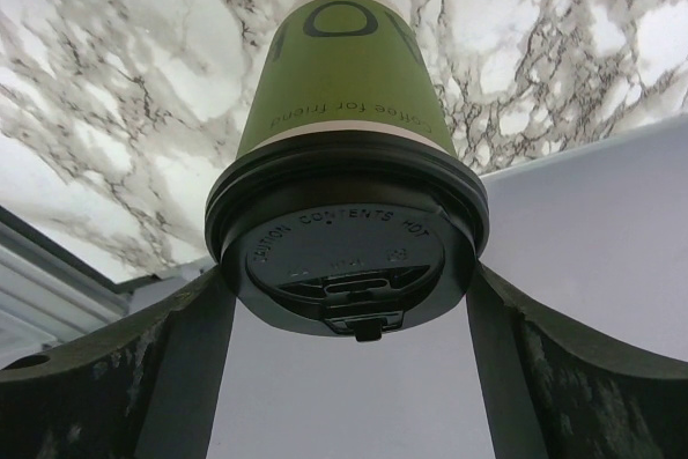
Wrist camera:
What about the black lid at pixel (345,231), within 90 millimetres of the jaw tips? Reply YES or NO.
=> YES
